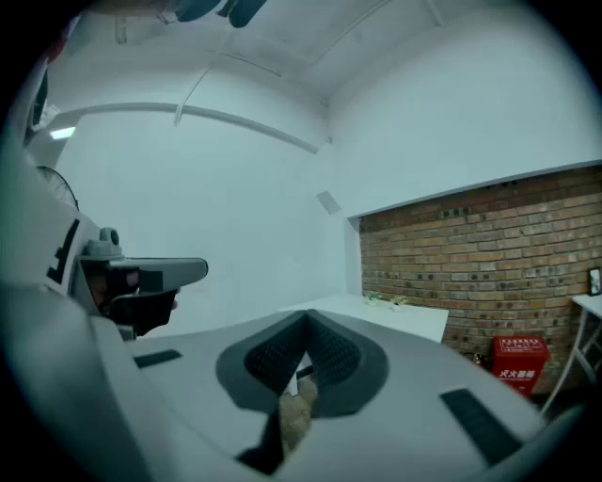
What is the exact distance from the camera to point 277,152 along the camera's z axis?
1065 mm

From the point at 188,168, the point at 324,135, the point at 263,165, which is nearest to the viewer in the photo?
the point at 188,168

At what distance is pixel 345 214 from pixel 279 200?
58.5 cm

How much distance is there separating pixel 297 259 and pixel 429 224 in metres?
0.98

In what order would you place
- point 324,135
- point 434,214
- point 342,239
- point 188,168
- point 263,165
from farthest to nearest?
point 324,135
point 342,239
point 263,165
point 434,214
point 188,168

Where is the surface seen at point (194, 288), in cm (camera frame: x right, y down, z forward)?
(-62.9, 26.6, 64.5)

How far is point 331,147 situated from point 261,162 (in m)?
0.72

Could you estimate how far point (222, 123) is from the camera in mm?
808

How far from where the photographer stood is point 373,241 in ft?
3.82

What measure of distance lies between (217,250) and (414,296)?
1349 millimetres

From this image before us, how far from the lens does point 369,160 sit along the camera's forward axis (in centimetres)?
102.4

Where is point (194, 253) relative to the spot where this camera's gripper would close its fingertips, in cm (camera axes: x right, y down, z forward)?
(-63.0, 1.9, 56.8)

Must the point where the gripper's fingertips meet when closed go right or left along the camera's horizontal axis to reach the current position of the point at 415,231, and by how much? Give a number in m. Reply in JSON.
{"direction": "right", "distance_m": 0.789}

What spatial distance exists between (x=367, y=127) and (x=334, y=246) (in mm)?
1130

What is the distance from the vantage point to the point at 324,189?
115.7 cm

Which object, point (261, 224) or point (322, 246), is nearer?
point (261, 224)

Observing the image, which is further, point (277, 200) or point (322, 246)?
point (322, 246)

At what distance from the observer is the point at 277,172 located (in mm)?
1043

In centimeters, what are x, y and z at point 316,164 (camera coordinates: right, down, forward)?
(9.2, -75.6, 129.7)

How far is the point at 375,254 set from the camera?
3.743ft

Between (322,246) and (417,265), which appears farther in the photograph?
(322,246)

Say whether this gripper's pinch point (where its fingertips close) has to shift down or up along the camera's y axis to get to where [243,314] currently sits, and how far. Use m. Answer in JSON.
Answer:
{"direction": "down", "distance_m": 0.409}

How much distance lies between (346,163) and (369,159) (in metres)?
0.25

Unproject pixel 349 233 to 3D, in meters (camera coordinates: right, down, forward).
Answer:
(0.375, -0.062, 1.226)

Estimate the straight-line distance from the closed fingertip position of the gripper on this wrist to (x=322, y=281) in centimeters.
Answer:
110.8

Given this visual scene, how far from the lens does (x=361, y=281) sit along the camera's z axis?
4.061 ft

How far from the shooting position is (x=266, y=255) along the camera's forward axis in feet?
3.04
